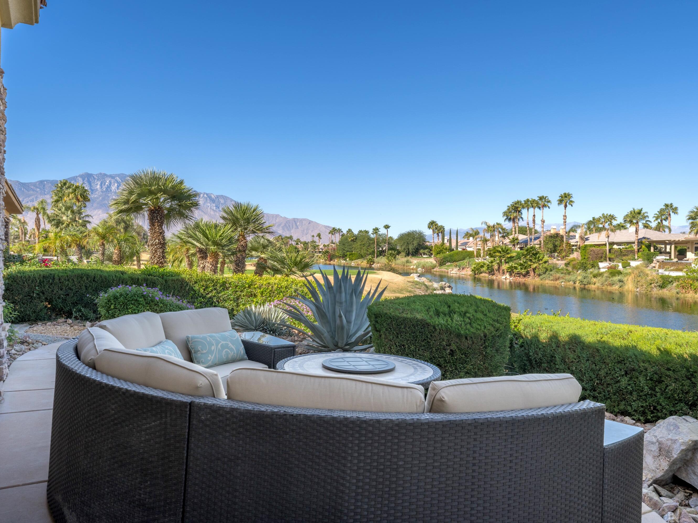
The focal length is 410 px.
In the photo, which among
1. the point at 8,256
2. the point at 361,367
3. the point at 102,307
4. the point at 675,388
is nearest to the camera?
the point at 361,367

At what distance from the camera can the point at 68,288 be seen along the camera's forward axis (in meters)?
7.29

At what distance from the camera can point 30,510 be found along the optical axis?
1864 mm

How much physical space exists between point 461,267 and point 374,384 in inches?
1602

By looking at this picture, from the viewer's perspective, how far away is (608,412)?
12.6ft

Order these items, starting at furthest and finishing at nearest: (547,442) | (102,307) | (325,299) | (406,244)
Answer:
(406,244) → (102,307) → (325,299) → (547,442)

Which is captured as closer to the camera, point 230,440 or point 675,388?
point 230,440

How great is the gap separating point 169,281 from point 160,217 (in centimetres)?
513

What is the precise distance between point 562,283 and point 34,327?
30152 mm

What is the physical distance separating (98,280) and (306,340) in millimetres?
4544

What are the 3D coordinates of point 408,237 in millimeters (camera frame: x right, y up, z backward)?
(8676, 3470, -59703)

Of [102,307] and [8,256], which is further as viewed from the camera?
[8,256]

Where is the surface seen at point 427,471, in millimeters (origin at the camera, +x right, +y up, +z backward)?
(222, -595, -1151)

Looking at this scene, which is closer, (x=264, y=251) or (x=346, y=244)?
(x=264, y=251)

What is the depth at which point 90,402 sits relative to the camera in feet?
4.94

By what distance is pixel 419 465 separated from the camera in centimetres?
115

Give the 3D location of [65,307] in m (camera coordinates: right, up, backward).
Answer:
(-5.07, -0.83, -7.33)

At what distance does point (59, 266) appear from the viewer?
11475mm

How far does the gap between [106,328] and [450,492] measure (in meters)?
2.21

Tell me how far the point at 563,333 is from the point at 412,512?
151 inches

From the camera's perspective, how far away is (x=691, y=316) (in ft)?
51.6

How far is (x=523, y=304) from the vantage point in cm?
1797

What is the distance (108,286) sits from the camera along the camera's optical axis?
7529 mm
